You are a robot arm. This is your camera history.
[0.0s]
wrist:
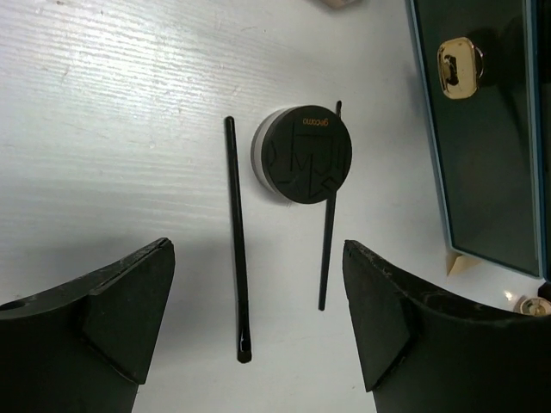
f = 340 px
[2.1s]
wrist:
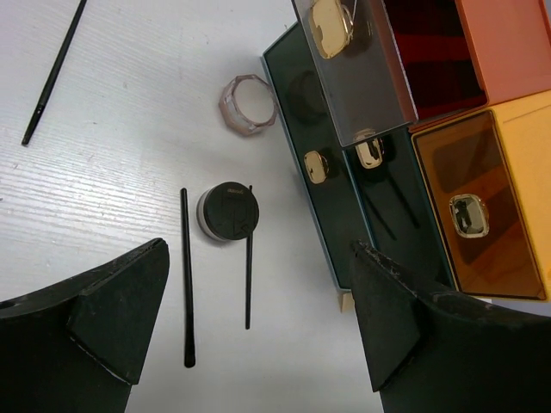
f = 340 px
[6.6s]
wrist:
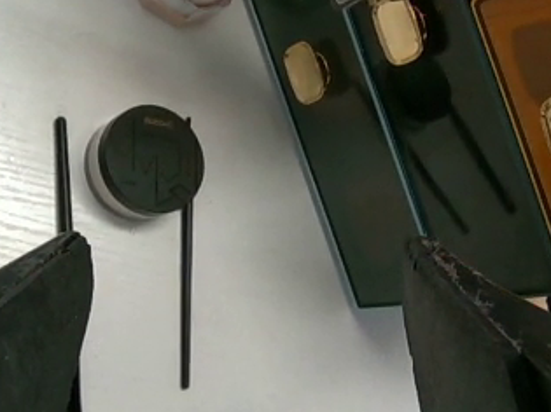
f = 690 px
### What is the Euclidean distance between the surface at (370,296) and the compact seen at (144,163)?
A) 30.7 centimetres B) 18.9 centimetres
B

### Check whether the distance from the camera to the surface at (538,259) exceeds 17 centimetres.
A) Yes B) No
A

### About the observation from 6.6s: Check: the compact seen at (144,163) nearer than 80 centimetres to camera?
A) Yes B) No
A

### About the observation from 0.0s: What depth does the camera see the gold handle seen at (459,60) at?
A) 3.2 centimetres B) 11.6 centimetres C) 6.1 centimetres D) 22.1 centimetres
D

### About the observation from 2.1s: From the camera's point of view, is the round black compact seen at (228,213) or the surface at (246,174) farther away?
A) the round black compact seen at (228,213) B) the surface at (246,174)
B

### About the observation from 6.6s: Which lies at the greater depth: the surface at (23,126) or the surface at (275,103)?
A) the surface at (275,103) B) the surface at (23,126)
A

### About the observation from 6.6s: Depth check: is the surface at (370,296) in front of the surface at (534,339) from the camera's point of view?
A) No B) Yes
A

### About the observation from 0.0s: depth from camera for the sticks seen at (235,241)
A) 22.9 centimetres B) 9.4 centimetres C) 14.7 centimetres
A

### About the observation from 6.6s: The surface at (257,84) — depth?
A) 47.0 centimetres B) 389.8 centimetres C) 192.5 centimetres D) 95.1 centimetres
A

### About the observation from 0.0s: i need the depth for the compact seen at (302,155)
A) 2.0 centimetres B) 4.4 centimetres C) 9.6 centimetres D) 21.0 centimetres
D

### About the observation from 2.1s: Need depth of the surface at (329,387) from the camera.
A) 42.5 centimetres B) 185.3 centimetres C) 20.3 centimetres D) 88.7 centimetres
A

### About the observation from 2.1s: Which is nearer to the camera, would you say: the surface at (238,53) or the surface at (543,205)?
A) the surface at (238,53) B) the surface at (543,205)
B

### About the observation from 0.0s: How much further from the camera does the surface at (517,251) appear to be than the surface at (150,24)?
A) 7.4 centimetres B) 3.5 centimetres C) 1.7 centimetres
A

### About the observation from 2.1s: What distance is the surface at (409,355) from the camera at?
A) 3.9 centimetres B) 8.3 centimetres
B

